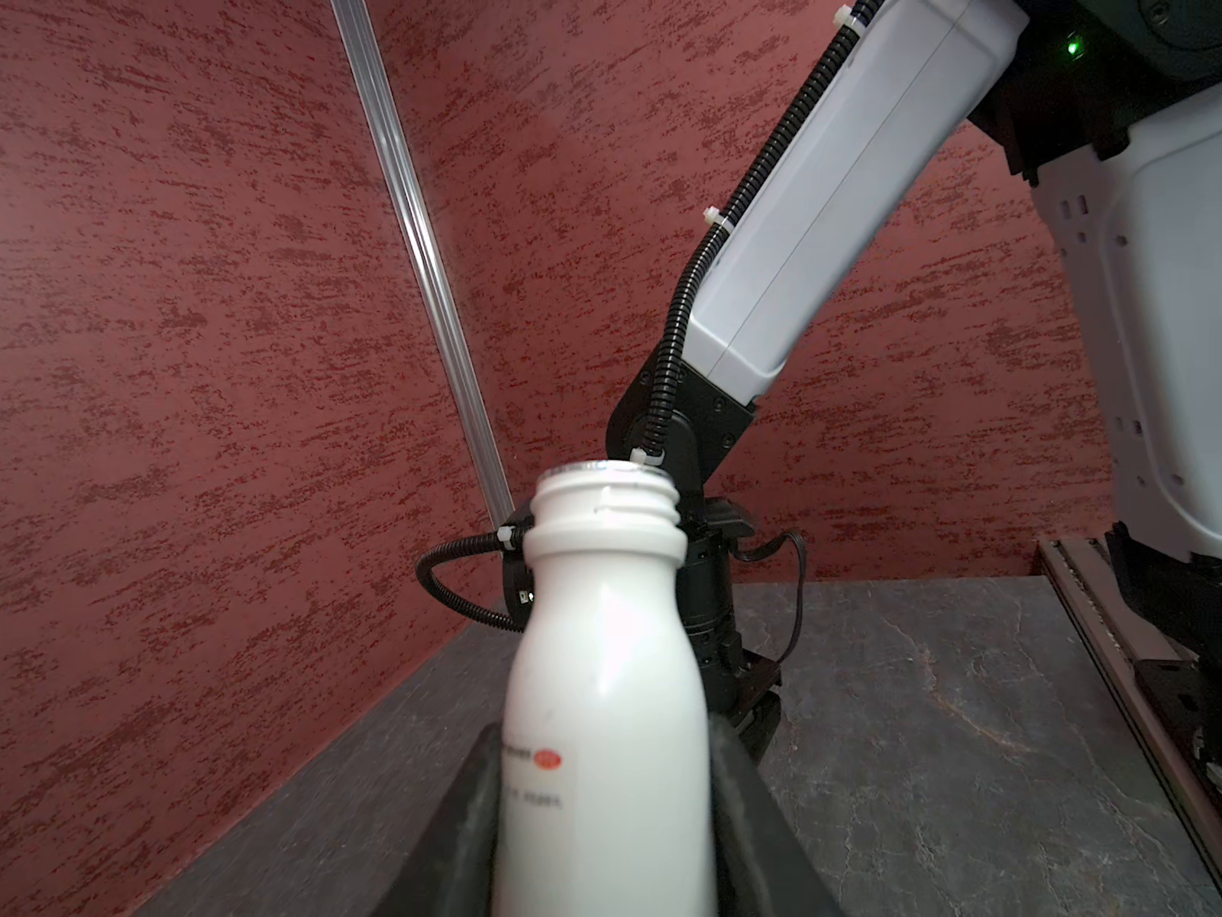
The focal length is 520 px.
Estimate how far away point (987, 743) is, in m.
0.361
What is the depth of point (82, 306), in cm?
47.0
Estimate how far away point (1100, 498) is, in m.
0.535
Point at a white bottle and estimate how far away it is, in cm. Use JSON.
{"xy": [606, 842], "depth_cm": 6.8}
